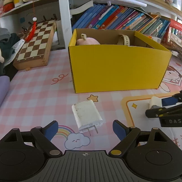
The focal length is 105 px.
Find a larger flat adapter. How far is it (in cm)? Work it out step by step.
Position in the image: (87, 114)
Edges: (82, 101), (92, 129)
Apparent span = √((92 - 82)² + (129 - 101)²) = 30 px
Real span ≈ 5.5 cm
Distance from the camera = focal length · real span / apparent span = 105 · 5.5 / 30 = 19.2 cm
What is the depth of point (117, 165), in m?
0.047
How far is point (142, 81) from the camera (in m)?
0.227
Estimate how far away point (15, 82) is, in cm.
30.2
